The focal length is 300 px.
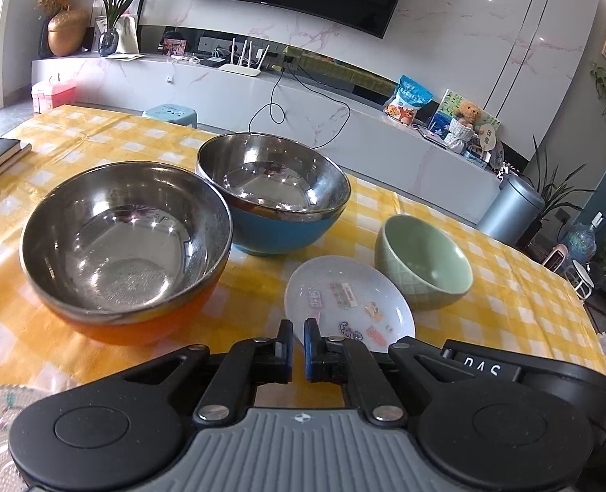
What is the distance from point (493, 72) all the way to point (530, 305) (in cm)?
154.3

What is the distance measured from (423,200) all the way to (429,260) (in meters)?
1.362

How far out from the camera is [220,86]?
127.3cm

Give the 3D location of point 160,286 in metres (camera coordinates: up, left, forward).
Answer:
(-0.023, 0.083, 0.158)

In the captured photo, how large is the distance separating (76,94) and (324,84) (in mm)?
1553

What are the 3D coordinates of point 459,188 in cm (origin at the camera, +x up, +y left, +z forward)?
(31.5, -84.8, 143.8)

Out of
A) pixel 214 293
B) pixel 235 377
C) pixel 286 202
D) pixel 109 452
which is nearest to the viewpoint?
pixel 109 452

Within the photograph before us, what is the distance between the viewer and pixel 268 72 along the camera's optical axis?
4.439 feet

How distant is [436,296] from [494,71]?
1.719 meters

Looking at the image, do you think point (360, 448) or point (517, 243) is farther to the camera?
point (517, 243)

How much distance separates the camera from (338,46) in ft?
4.275

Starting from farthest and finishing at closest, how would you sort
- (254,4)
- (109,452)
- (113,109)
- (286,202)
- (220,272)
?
(113,109) → (254,4) → (286,202) → (220,272) → (109,452)

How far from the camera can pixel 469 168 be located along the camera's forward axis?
4.465 feet

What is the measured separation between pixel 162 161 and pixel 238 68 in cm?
124.2

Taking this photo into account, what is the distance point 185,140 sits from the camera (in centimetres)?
38.6

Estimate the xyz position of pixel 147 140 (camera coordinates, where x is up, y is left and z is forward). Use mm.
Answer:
(151, 218, 361)

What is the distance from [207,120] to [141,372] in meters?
1.542

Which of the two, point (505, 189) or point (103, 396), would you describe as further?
point (505, 189)

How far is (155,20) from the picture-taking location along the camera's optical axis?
1.242m

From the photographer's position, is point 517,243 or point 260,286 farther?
point 517,243

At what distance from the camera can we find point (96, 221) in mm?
171

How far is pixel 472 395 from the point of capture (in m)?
0.059

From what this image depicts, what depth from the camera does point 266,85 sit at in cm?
125.5
